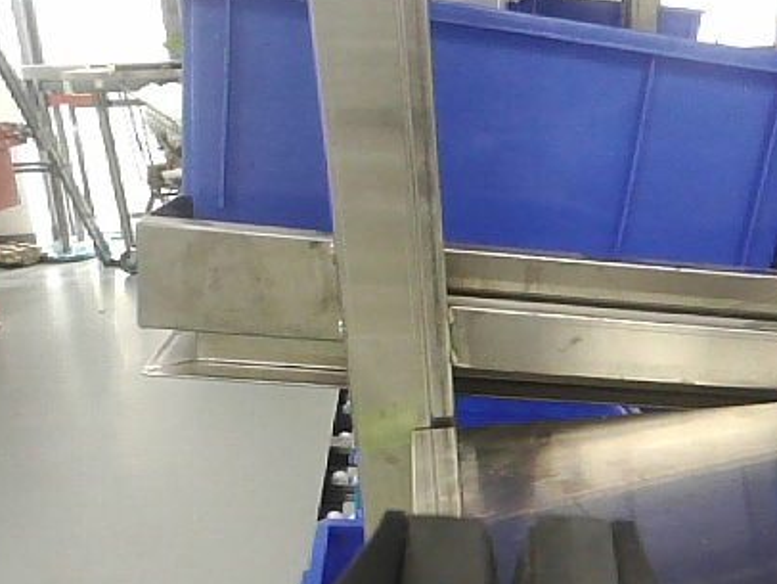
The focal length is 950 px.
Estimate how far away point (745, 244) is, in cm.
70.3
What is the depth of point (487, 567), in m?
0.102
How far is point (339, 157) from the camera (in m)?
0.508
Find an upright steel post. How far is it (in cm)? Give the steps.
Position in the image: (379, 188)
Edges: (335, 246), (440, 235)
Apparent span = sqrt((440 - 335)^2 + (246 - 235)^2) = 106 px
Actual span: about 5.8 cm
Depth = focal length * actual span / apparent span = 950 * 5.8 / 106 = 52.0 cm
